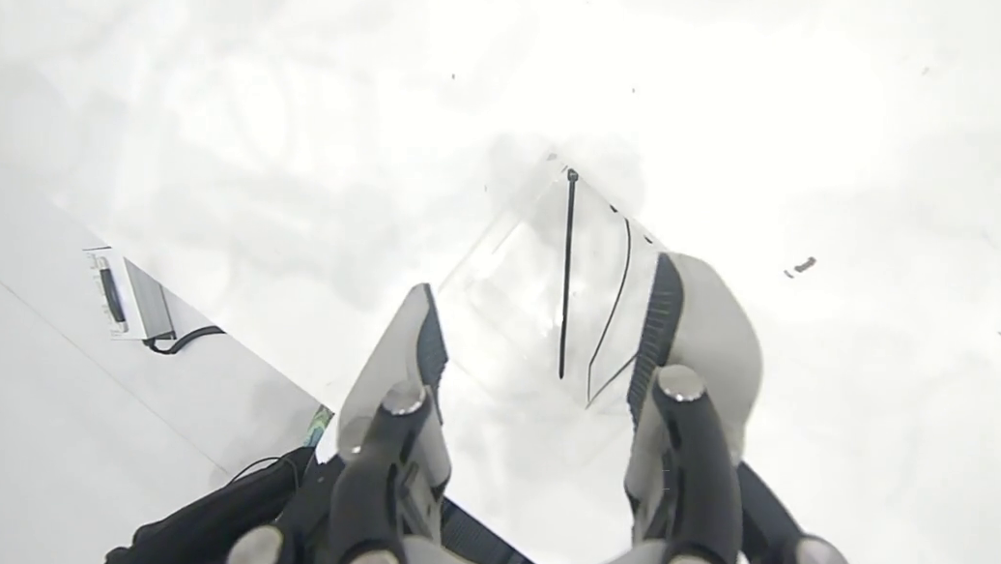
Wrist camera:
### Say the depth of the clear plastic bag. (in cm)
20.2 centimeters

